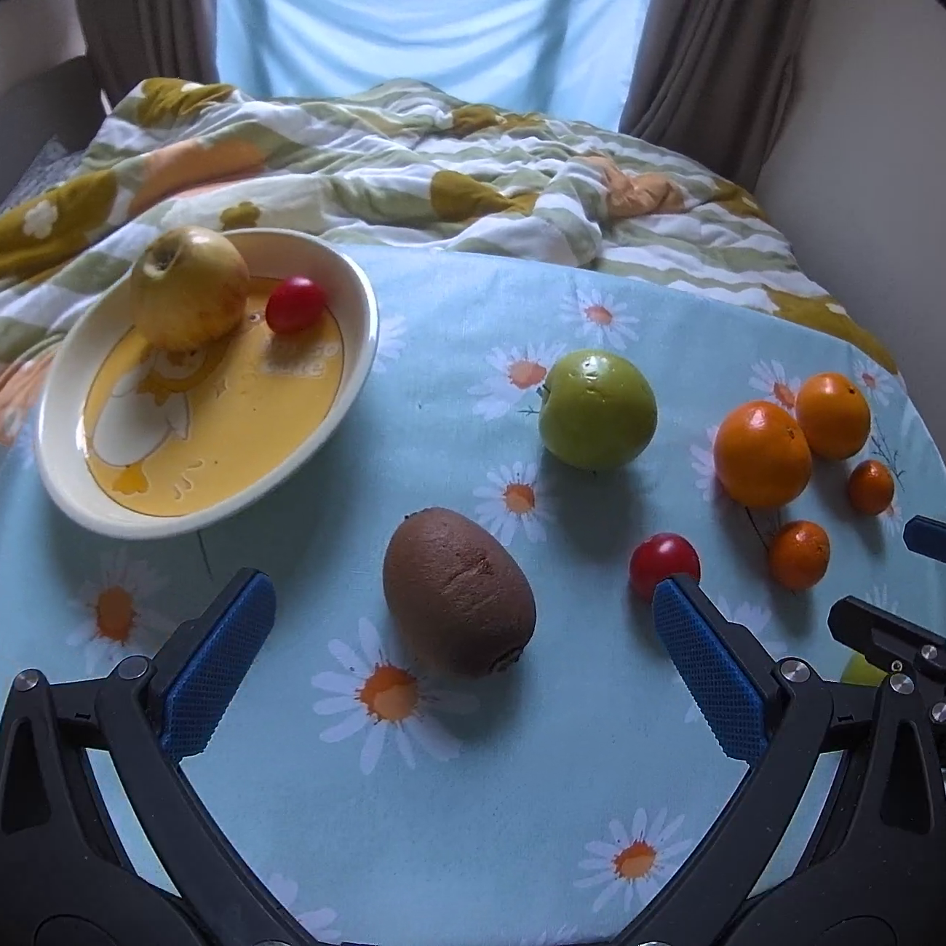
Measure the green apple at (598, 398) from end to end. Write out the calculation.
True size ≈ 5.1 cm
Edge pixels: (598, 350), (598, 469)
Apparent size = 469 − 350 = 119 px
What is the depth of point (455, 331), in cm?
25.1
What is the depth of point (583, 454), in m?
0.18
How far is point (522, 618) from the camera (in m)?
0.14
